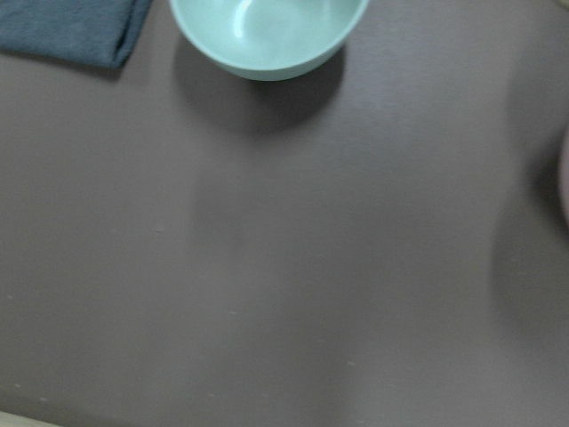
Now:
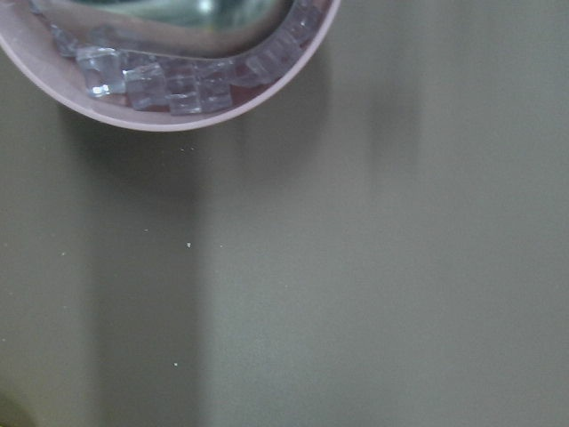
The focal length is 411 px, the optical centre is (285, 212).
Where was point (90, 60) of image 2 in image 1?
out of view
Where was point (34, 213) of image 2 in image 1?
[449, 391]
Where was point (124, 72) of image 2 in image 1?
out of view
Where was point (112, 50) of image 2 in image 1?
out of view
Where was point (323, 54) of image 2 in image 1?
out of view
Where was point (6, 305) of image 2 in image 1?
out of view
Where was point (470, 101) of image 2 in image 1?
out of view
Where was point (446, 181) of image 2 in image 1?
out of view
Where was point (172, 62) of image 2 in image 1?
out of view
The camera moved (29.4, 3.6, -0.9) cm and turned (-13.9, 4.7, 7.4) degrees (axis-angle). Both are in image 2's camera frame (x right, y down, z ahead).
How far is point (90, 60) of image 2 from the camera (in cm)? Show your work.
In image 1: out of view, so can't triangulate
Depth ≈ 24.6 cm
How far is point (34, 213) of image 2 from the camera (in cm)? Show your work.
In image 1: (449, 391)
Lens distortion: small
Corrected for the turn = (449, 391) rotated by (13.9, -4.7, -7.4) degrees = (415, 261)
Shift in x = 415 - 34 = 381 px
Pixels from centre = 415 - 285 = 130 px
Depth = (focal length × move right - pixels from centre × move ahead) / shift = (411 × 29.4 - 130 × (-0.9)) / 381 = (12083.4 - (-117)) / 381 = 12200.4 / 381 = 32.0 cm
